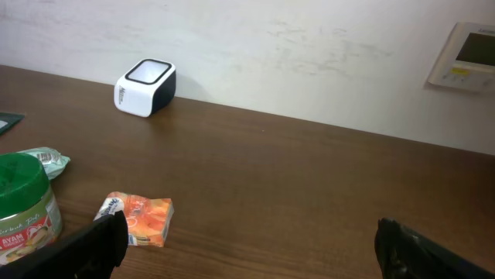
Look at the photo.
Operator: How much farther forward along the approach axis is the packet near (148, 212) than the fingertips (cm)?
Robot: I'd say 14.4 cm.
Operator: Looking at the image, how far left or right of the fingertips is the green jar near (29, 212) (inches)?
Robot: Probably 7.4 in left.
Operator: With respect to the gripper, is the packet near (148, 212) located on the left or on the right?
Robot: Pretty sure it's left.
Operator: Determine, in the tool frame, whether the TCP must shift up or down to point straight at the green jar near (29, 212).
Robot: It's down.
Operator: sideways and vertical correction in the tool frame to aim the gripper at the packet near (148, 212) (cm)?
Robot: Move 10.7 cm left and 11.8 cm down.
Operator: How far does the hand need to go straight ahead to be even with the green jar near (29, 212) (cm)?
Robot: 9.6 cm in the pointing direction.
